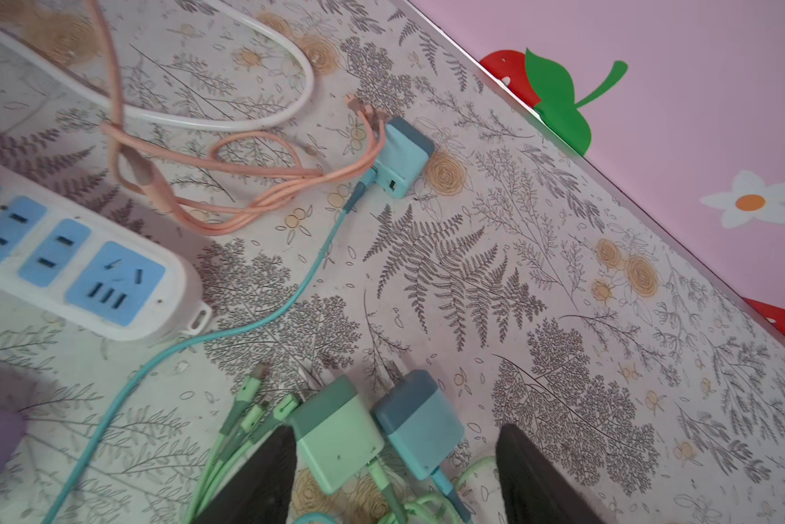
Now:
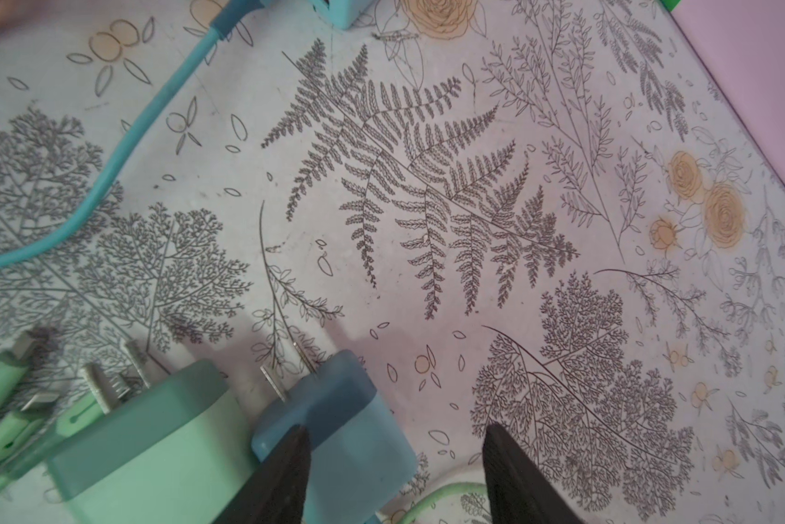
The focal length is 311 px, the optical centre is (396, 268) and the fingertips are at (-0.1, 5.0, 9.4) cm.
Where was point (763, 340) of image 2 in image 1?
[692, 359]
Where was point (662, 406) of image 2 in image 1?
[625, 408]
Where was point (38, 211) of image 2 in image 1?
[262, 302]
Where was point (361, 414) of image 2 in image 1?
[431, 399]
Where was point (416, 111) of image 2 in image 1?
[439, 234]
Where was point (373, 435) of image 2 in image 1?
[438, 412]
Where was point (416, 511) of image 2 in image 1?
[464, 476]
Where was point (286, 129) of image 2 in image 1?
[374, 250]
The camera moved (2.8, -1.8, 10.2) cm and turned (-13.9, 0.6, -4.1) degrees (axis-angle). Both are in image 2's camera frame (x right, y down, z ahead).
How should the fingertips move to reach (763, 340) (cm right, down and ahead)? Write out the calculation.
In image 1: (692, 359)
Lens distortion: small
With the camera's turn undone = (692, 359) rotated by (13.9, -0.6, 4.1) degrees = (668, 300)
Disparity in x = 668 - 763 = -95 px
Pixels from centre = 668 - 396 = 272 px
Depth = (focal length × move right - pixels from centre × move ahead) / disparity = (311 × 2.8 - 272 × 10.2) / (-95) = (870.8 - 2774.4) / (-95) = -1903.6 / (-95) = 20.0 cm
Right of the camera ≈ 23.7 cm
Down from the camera ≈ 4.4 cm
From the fingertips = (right, down, depth) - fingertips = (23.7, 4.4, 20.0) - (-0.1, 5.0, 9.4) = (23.8, -0.6, 10.6) cm
Between the fingers? no
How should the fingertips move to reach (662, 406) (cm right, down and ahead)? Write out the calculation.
In image 1: (625, 408)
Lens distortion: small
With the camera's turn undone = (625, 408) rotated by (13.9, -0.6, 4.1) degrees = (595, 338)
Disparity in y = 338 - 406 = -68 px
Pixels from centre = 338 - 268 = 70 px
Depth = (focal length × move down - pixels from centre × move ahead) / disparity = (311 × (-1.8) - 70 × 10.2) / (-68) = (-559.8 - 714) / (-68) = -1273.8 / (-68) = 18.7 cm
Right of the camera ≈ 16.0 cm
Down from the camera ≈ 7.8 cm
From the fingertips = (right, down, depth) - fingertips = (16.0, 7.8, 18.7) - (-0.1, 5.0, 9.4) = (16.1, 2.8, 9.3) cm
Between the fingers? no
